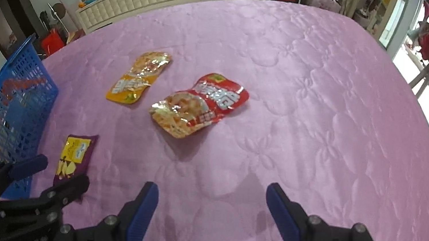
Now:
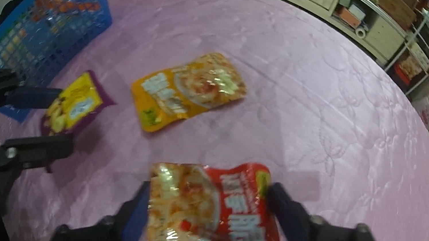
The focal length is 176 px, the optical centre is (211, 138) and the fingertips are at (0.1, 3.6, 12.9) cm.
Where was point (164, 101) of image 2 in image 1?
[132, 87]
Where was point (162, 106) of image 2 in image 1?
[133, 89]
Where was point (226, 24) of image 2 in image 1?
[136, 41]
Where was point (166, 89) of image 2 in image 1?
[129, 82]
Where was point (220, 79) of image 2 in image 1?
[155, 60]
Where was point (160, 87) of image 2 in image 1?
[124, 84]
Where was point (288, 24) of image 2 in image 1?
[171, 18]
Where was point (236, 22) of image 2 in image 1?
[140, 36]
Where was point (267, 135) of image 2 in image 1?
[197, 63]
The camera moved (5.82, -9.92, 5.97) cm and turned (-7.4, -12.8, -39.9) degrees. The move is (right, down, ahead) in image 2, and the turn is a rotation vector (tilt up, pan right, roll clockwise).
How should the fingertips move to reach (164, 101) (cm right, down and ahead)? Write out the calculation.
Same point in image 1: (132, 87)
Lens distortion: large, but it has little effect on this depth
With the camera's turn undone = (132, 87) rotated by (7.4, 12.8, 39.9) degrees = (227, 39)
Disparity in x = 227 - 164 = 63 px
Pixels from centre = 227 - 211 = 16 px
Depth = (focal length · move right - pixels from centre · move ahead) / disparity = (176 · 5.82 - 16 · 5.97) / 63 = (1024.32 - 95.52) / 63 = 928.8 / 63 = 14.7 cm
Right of the camera ≈ -4.2 cm
Down from the camera ≈ -3.2 cm
From the fingertips = (right, down, depth) - fingertips = (-4.2, -3.2, 14.7) - (0.1, 3.6, 12.9) = (-4.3, -6.8, 1.8) cm
Between the fingers? no
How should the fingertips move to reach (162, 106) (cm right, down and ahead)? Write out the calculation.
Same point in image 1: (133, 89)
Lens distortion: too large to triangulate
Depth by eye ≈ 14.7 cm
Right of the camera ≈ -4.3 cm
Down from the camera ≈ -2.7 cm
From the fingertips = (right, down, depth) - fingertips = (-4.3, -2.7, 14.7) - (0.1, 3.6, 12.9) = (-4.4, -6.3, 1.8) cm
Between the fingers? no
